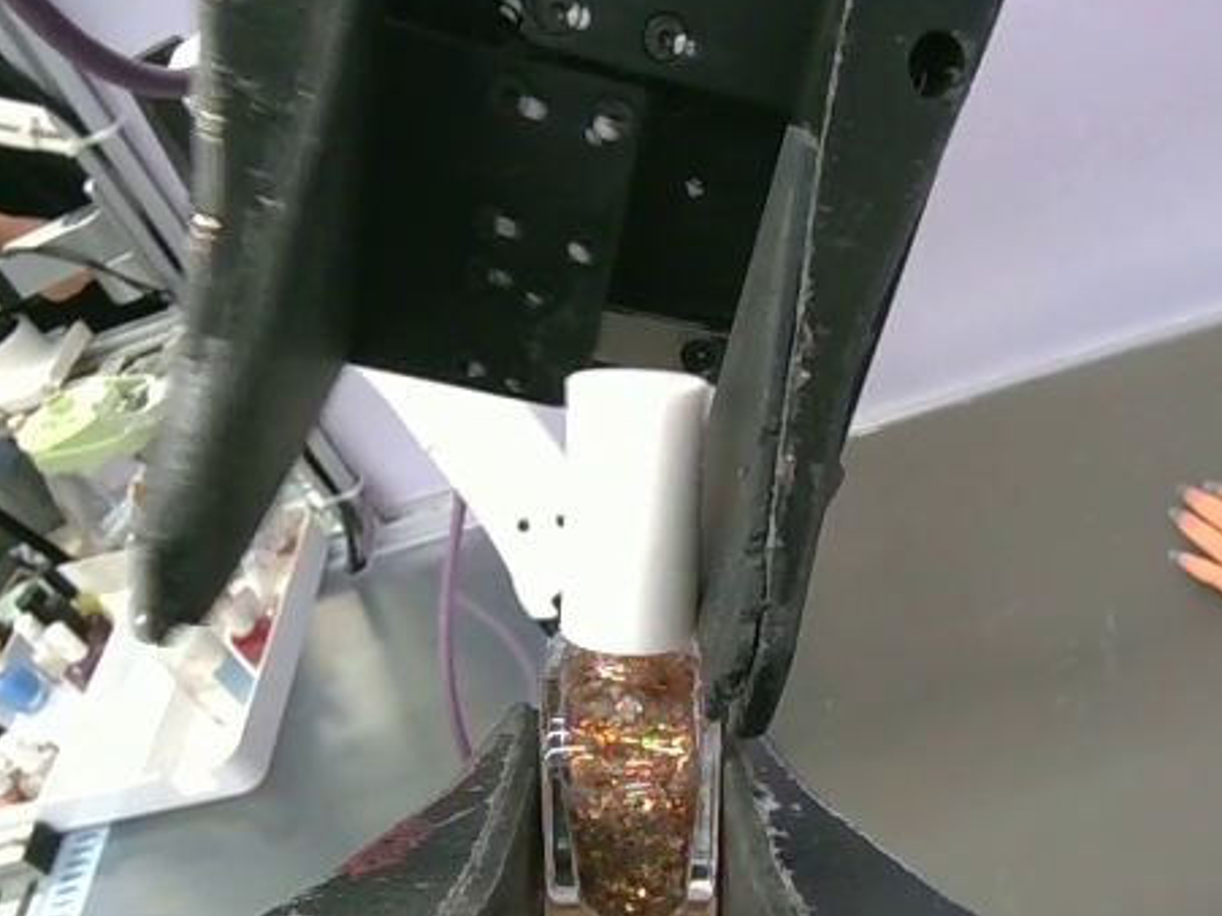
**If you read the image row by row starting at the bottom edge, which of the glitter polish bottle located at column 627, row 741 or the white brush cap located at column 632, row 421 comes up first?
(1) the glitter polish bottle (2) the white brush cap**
1

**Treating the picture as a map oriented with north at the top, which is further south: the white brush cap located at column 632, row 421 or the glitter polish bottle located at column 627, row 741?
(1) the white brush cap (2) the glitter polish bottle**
2

